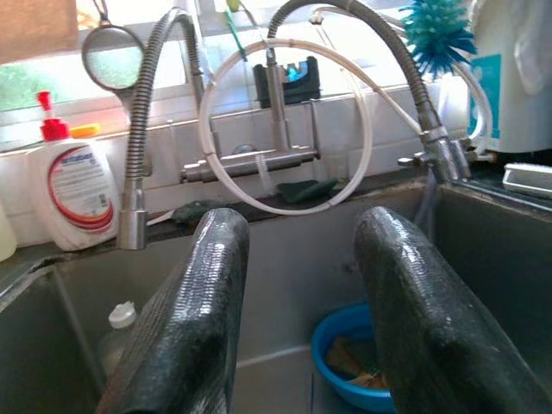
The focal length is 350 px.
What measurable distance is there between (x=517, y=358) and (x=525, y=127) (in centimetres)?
45.2

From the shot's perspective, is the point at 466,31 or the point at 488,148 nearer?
the point at 466,31

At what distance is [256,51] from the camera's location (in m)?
0.426

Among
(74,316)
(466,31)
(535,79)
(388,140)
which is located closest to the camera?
(466,31)

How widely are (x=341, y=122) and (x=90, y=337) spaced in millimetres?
446

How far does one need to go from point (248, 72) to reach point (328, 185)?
188 millimetres

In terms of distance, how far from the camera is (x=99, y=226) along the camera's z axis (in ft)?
1.416

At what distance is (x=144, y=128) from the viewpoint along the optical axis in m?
0.296

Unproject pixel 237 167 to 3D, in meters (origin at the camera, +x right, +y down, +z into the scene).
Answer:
(-0.051, -0.051, 0.440)

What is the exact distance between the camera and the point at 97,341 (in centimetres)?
44.7

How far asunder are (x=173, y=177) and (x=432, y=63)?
1.110ft

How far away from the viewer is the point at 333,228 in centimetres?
47.5

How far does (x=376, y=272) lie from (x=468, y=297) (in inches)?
0.97

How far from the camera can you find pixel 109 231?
44.1cm

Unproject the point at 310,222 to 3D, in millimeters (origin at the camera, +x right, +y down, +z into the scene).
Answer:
(45, 20, 467)

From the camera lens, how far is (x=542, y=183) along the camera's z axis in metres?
0.357

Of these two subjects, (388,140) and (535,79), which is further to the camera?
(388,140)

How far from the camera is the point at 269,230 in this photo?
1.507 ft

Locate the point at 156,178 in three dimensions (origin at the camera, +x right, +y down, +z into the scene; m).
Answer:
(-0.168, -0.040, 0.478)

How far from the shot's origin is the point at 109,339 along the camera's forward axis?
404mm

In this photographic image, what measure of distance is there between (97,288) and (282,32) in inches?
15.79

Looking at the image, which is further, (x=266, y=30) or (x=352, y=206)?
(x=352, y=206)

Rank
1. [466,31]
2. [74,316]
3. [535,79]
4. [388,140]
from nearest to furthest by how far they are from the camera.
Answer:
[466,31], [535,79], [74,316], [388,140]
